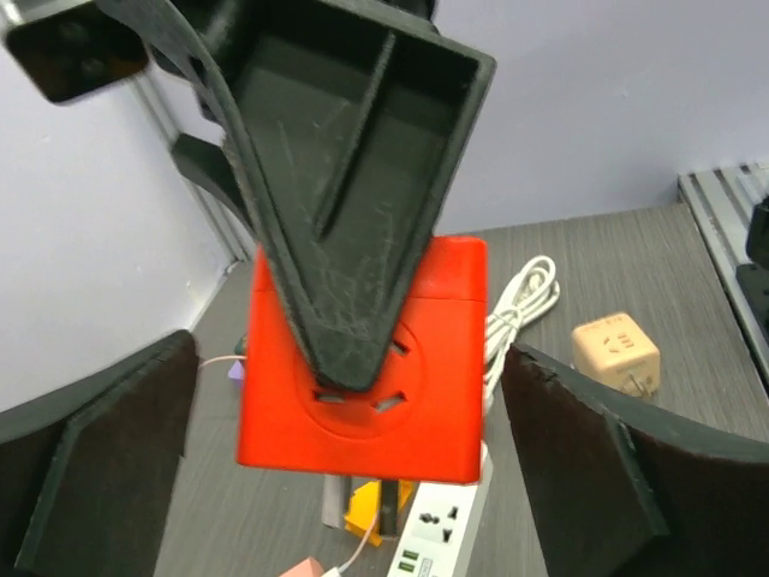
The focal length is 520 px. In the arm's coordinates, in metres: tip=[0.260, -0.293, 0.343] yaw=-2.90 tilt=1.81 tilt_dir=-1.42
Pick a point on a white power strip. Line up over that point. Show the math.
White power strip: at (446, 511)
Going straight down, the gripper lands at: (351, 353)
Offset right in the picture ~ -0.031 m (as if seen from straight overhead; perspective puts the point's pixel right of the landing spot)
Offset up in the picture ~ 0.127 m (as if seen from straight overhead; perspective puts the point's pixel below the landing spot)
Picture right, in the arm's axes = (cos(yaw), sin(yaw)) = (cos(-2.90), sin(-2.90)) = (-0.971, -0.239)
Picture up, in the arm's axes = (-sin(yaw), cos(yaw)) = (0.239, -0.971)
Move = offset right * picture right + offset up * picture up = -0.031 * (-0.971, -0.239) + 0.127 * (0.239, -0.971) = (0.060, -0.116) m
Goal = tip + move = (0.260, -0.293) + (0.060, -0.116) = (0.320, -0.409) m
Length of the move = sqrt(0.060**2 + (-0.116)**2) = 0.131 m
Lined up before the move (within 0.02 m)? 0.131 >= 0.02, so no
